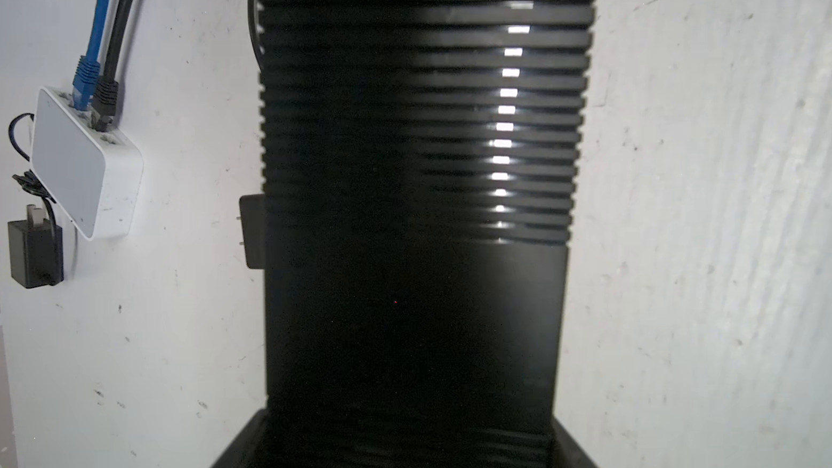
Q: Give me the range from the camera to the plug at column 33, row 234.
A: 30.5 cm.
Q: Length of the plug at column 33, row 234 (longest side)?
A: 6.7 cm.
